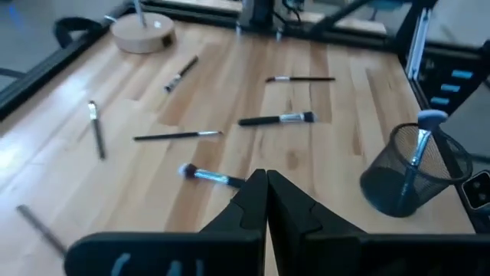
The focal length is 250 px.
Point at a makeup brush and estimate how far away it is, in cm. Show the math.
Position in the image: (307, 117)
Endpoints: (239, 120), (316, 116)
Size in pixels = √((316 - 239)² + (120 - 116)²) = 77 px
Real size ≈ 14.0 cm
Distance = focal length × real size / size in pixels = 250 × 14.0 / 77 = 45.5 cm
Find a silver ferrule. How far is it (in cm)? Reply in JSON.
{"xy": [210, 175], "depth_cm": 35.3}
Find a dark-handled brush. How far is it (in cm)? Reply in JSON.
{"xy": [288, 79], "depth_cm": 52.7}
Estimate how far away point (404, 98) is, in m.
0.513
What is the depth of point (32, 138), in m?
0.380
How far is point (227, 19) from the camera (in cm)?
66.7
